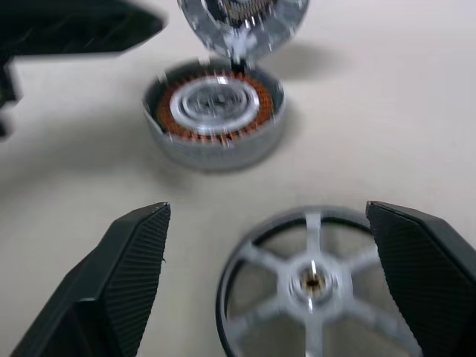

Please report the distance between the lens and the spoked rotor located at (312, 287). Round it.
0.12 m
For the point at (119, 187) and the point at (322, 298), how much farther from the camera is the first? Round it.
0.07 m
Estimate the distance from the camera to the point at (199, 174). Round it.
0.19 m
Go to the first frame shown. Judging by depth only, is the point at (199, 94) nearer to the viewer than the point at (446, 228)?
no
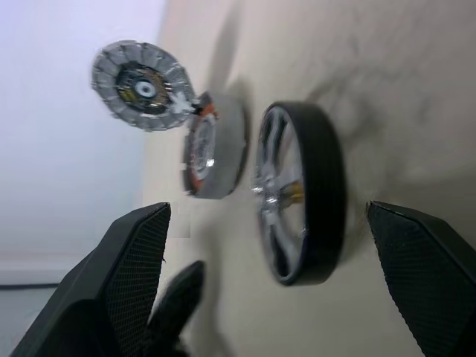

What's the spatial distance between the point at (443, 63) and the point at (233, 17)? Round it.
0.24 m
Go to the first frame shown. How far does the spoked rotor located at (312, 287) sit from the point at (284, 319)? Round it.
0.03 m
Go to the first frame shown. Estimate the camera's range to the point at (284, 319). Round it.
0.13 m
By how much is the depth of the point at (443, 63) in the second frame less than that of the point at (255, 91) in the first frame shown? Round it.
0.10 m
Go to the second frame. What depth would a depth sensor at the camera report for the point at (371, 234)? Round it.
0.12 m
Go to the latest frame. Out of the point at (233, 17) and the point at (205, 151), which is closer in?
the point at (205, 151)
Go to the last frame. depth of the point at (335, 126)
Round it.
0.15 m
